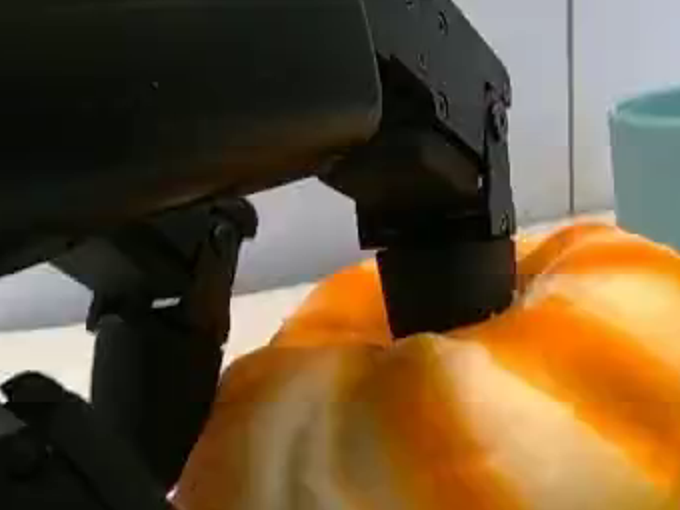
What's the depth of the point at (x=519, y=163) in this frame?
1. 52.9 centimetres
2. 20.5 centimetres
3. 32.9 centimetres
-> 1
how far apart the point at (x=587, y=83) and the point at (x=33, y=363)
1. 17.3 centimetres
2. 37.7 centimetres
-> 2
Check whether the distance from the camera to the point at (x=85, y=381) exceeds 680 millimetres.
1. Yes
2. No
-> 2
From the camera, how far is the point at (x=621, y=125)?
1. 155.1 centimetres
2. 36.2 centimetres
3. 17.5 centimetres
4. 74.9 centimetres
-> 2
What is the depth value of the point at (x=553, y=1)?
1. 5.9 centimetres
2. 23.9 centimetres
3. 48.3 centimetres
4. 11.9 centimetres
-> 3
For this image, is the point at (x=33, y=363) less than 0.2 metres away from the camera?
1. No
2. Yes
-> 1
